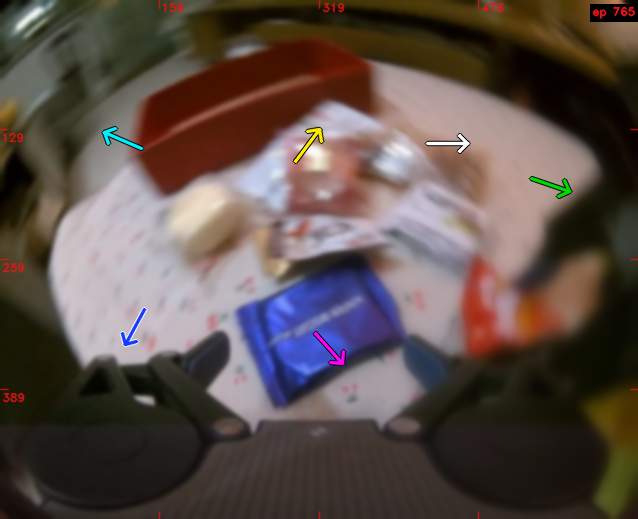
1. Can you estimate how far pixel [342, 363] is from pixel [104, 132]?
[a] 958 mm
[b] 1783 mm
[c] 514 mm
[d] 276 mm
[b] 1783 mm
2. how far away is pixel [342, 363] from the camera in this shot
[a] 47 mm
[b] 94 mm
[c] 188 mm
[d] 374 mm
[c] 188 mm
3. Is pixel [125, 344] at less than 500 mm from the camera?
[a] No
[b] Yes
[b] Yes
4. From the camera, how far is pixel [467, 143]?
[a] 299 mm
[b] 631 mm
[a] 299 mm
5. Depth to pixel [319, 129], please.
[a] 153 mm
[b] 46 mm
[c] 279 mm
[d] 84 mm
[c] 279 mm
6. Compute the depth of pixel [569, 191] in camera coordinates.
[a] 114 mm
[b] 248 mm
[b] 248 mm
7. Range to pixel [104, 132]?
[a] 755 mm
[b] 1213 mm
[b] 1213 mm
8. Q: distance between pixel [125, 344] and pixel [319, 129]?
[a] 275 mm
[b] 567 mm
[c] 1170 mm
[a] 275 mm
